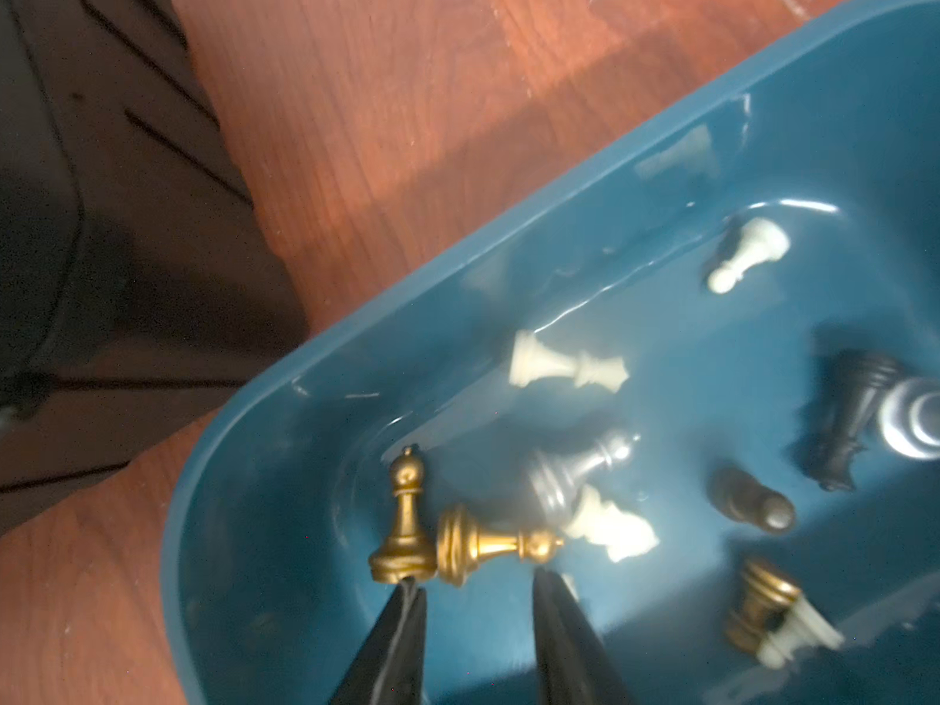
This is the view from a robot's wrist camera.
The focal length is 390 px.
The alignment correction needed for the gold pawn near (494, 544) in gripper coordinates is 4mm right and 29mm down.
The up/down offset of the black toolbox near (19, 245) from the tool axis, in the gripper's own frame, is 75mm up.
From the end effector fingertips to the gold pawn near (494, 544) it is 44mm.
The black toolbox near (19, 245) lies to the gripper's left.
